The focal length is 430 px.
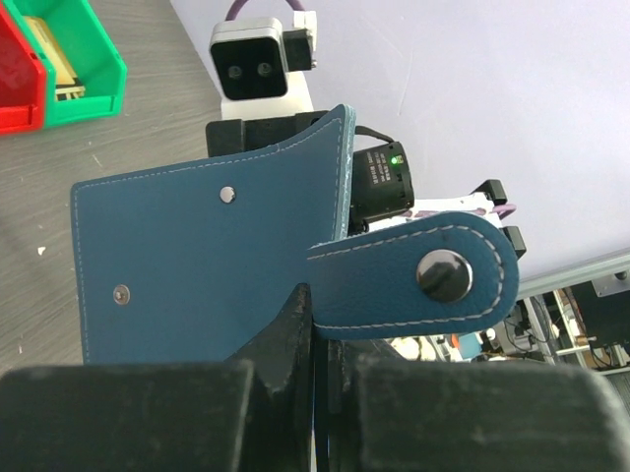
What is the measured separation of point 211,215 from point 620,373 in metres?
5.496

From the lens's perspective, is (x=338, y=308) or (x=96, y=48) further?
(x=96, y=48)

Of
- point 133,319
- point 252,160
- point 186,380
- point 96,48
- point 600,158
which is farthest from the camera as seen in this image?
point 600,158

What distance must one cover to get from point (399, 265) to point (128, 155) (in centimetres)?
60.8

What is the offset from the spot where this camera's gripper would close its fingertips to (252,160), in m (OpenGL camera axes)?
(-0.026, 0.048, -0.018)

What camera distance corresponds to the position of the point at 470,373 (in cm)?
3.4

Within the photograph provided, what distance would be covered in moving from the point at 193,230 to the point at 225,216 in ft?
0.061

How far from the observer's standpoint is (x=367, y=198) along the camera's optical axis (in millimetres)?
322

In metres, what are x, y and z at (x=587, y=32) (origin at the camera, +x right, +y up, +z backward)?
(0.436, 0.326, -0.666)

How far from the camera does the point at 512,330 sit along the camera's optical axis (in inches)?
40.27

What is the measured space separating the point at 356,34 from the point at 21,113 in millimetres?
559

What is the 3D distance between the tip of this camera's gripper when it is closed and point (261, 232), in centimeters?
3.4

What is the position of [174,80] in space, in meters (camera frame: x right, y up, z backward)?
(-0.252, 0.280, -0.770)

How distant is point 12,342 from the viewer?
40.4 centimetres

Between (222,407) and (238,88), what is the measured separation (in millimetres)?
259

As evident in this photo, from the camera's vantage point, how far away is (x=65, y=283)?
467 mm

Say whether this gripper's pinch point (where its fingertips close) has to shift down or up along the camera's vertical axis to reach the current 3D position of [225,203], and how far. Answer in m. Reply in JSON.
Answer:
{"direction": "up", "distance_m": 0.032}

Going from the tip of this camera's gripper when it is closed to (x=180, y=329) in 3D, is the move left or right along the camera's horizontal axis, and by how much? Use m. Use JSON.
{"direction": "left", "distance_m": 0.061}

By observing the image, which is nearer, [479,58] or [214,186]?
[214,186]

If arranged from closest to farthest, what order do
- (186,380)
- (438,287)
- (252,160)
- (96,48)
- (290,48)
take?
(186,380) < (438,287) < (252,160) < (290,48) < (96,48)

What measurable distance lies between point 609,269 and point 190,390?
0.924 metres

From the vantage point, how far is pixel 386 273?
87 millimetres

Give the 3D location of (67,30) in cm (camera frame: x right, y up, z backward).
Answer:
(-31.8, 26.4, -55.2)

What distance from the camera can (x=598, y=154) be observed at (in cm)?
72.1

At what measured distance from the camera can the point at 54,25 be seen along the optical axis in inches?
21.81

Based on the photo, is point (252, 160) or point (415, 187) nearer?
point (252, 160)

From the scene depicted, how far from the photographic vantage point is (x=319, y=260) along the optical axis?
9.7cm
